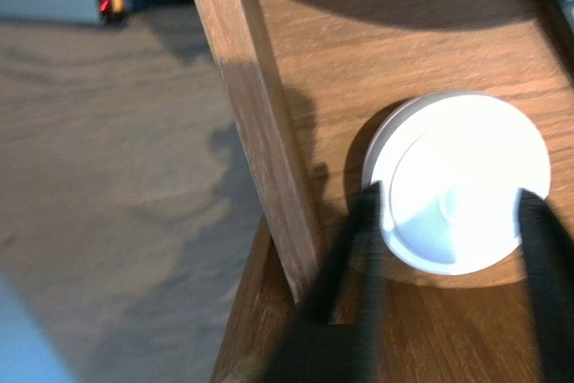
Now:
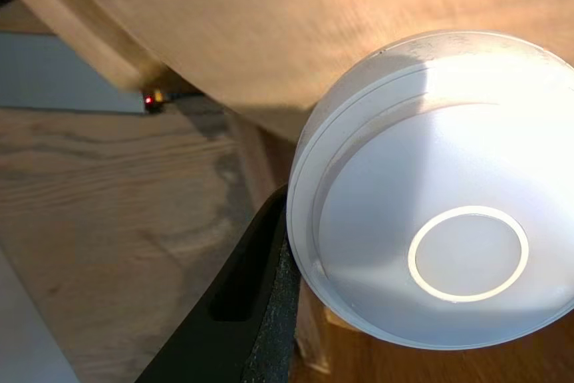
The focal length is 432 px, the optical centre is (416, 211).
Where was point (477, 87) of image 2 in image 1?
moved
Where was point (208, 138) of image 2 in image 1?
[183, 62]
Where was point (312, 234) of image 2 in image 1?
moved
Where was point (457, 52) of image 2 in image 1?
moved
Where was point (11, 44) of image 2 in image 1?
out of view
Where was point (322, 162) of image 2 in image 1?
moved
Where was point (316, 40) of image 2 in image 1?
out of view
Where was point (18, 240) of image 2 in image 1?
out of view
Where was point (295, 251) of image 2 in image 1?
on the gripper
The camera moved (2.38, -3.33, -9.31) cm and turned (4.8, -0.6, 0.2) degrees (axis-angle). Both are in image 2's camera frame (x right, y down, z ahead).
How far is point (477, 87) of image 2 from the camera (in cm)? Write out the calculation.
Match in image 1: it moved, so can't triangulate
Estimated depth ~ 7.9 cm
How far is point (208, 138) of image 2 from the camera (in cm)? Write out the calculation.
Match in image 1: (183, 62)
Lens distortion: small
With the camera's turn undone = (183, 62) rotated by (-4.8, 0.6, -0.2) degrees = (194, 103)
Shift in y = 103 - 138 = -35 px
Pixels from centre = 103 - 211 = -108 px
Depth = (focal length * move down - pixels from centre * move ahead) / shift = (432 * (-3.33) - (-108) * (-9.31)) / (-35) = (-1438.56 - 1005.48) / (-35) = -2444.04 / (-35) = 69.8 cm
